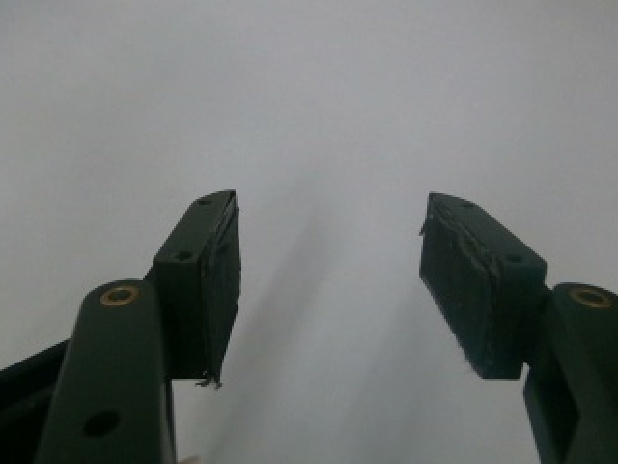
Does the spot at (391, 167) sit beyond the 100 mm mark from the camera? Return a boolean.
true
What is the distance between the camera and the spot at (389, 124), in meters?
0.179 m
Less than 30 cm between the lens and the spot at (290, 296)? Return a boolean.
true
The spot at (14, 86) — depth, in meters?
0.162 m
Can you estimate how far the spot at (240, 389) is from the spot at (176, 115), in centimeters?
10.9 cm
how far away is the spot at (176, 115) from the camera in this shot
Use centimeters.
16.8 cm
